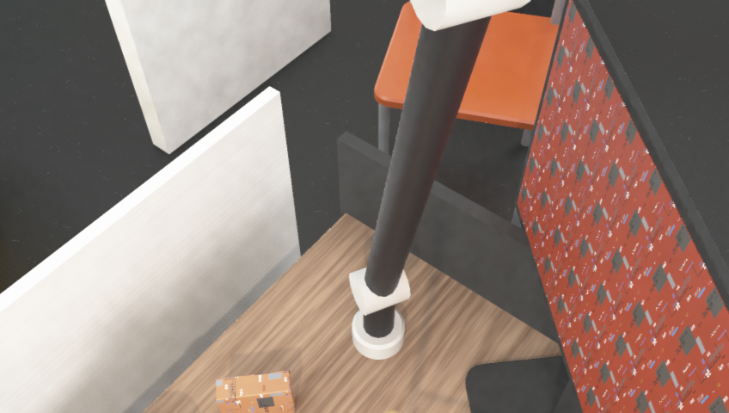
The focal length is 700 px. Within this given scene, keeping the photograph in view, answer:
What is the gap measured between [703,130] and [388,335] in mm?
1774

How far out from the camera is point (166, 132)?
213.5 centimetres

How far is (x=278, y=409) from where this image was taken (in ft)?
2.789

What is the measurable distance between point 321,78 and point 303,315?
1.584 meters

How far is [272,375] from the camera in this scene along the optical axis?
828mm

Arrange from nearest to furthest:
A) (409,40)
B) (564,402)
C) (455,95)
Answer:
(455,95) → (564,402) → (409,40)

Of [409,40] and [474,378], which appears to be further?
[409,40]

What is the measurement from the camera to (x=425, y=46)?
439 mm

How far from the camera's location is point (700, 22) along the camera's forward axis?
2.617m

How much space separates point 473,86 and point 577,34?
108.3cm

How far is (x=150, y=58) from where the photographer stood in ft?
6.366

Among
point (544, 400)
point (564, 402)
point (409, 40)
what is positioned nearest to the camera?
point (564, 402)

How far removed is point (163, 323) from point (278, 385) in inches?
12.40

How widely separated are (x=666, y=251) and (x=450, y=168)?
166.3 centimetres

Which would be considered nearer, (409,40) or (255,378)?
(255,378)

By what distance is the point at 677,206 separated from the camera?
48.4 centimetres

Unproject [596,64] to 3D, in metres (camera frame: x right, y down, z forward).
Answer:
(0.197, -0.120, 0.600)

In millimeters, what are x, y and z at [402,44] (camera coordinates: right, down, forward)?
(98, -417, 1811)

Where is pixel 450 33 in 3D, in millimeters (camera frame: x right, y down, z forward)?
(51, -102, 417)

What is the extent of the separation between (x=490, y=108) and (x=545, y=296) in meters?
0.930

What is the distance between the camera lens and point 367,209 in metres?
1.021

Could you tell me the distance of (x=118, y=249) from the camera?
89.2cm
